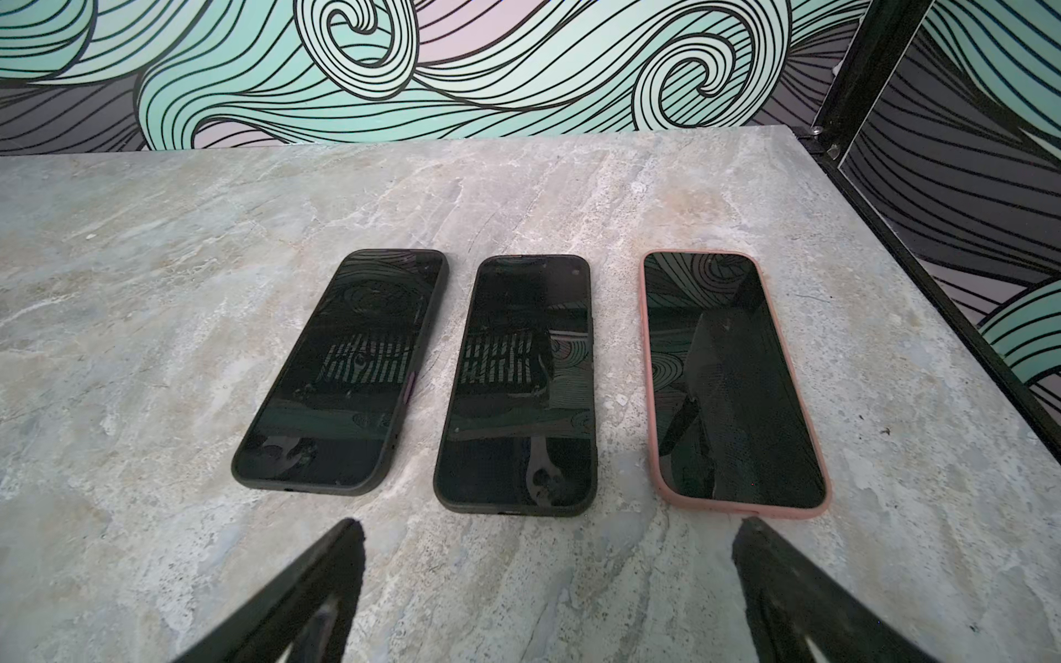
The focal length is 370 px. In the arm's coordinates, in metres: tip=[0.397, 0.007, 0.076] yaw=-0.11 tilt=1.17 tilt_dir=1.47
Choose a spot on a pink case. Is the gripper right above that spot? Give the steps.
Pink case: pixel (694, 503)
Spot straight below the gripper: (544, 586)
Gap right in the image ≈ 0.064 m
Gap up in the image ≈ 0.027 m
Image right, in the arm's axes = (cos(yaw), sin(yaw)) = (cos(-0.11), sin(-0.11)) = (0.994, -0.110)
Image up, in the arm's axes = (-sin(yaw), cos(yaw)) = (0.110, 0.994)
Move = gap right * image right + gap up * image up = 0.064 * (0.994, -0.110) + 0.027 * (0.110, 0.994) = (0.067, 0.020) m
New position = tip + move = (0.397, 0.007) + (0.067, 0.020) = (0.464, 0.027) m
Length of the move = sqrt(0.067^2 + 0.020^2) = 0.070 m
Lined up (within 0.02 m)? 0.070 >= 0.02, so no
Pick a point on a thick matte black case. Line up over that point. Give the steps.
Thick matte black case: pixel (381, 471)
Spot straight below the gripper: (544, 586)
Gap right in the image ≈ -0.075 m
Gap up in the image ≈ 0.043 m
Image right, in the arm's axes = (cos(yaw), sin(yaw)) = (cos(-0.11), sin(-0.11)) = (0.994, -0.110)
Image up, in the arm's axes = (-sin(yaw), cos(yaw)) = (0.110, 0.994)
Move = gap right * image right + gap up * image up = -0.075 * (0.994, -0.110) + 0.043 * (0.110, 0.994) = (-0.070, 0.051) m
New position = tip + move = (0.397, 0.007) + (-0.070, 0.051) = (0.327, 0.058) m
Length of the move = sqrt((-0.070)^2 + 0.051^2) = 0.087 m
Lined up already (within 0.02 m)? 0.087 >= 0.02, so no
